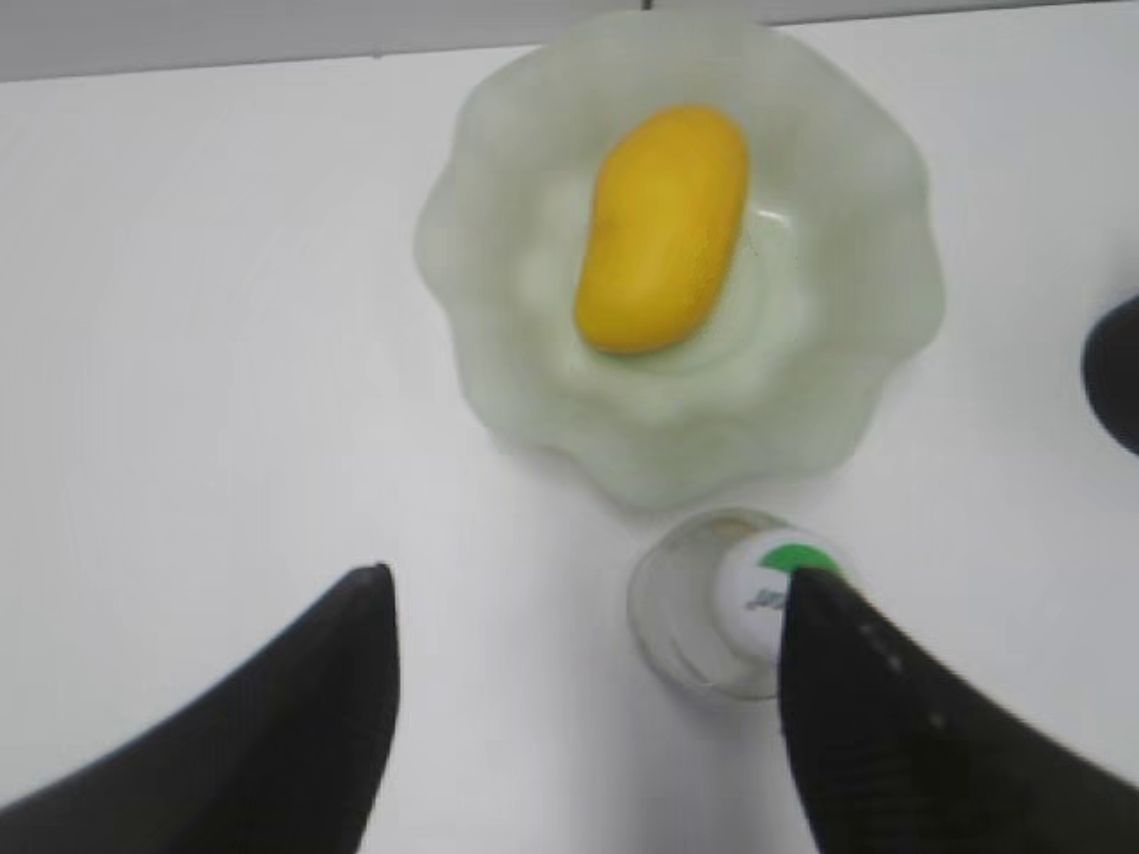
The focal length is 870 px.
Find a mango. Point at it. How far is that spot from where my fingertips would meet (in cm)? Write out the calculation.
Where the fingertips would meet: at (589, 652), depth ≈ 12.0 cm
Mango: at (670, 191), depth ≈ 34.9 cm
Ahead = object depth - fingertip depth = 34.9 - 12.0 = 22.9 cm
Right of the fingertips ≈ 3.7 cm
Down from the fingertips ≈ -11.6 cm
Straight-line distance = √(ahead² + right² + down²) = √(22.9² + 3.7² + (-11.6)²) = 25.9 cm
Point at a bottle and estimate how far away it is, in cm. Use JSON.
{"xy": [750, 564], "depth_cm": 20.3}
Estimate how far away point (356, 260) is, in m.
0.404
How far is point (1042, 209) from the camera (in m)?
0.405
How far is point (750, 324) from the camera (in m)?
0.390
